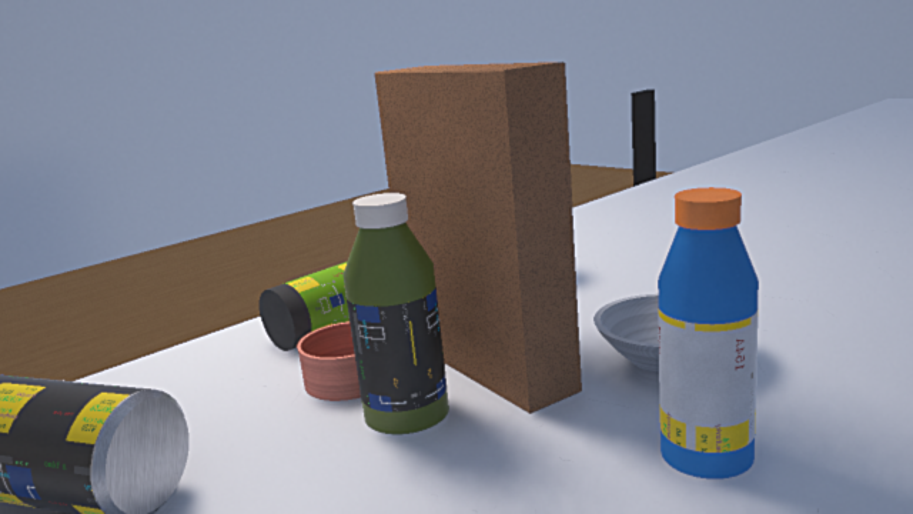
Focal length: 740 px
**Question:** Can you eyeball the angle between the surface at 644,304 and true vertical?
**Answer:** 34 degrees.

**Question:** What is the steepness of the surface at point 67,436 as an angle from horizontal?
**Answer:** 46 degrees.

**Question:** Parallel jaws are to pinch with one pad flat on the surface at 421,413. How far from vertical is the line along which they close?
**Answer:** 90 degrees.

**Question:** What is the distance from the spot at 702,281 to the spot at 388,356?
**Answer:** 0.178 m.

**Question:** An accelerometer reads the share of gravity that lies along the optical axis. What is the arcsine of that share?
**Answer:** 17 degrees.

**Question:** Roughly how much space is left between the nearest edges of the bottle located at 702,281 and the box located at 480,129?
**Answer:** 0.071 m.

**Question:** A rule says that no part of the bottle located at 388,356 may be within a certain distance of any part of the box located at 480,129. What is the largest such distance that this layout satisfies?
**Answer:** 0.027 m.

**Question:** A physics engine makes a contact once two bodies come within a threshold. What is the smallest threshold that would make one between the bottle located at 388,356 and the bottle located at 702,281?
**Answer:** 0.128 m.

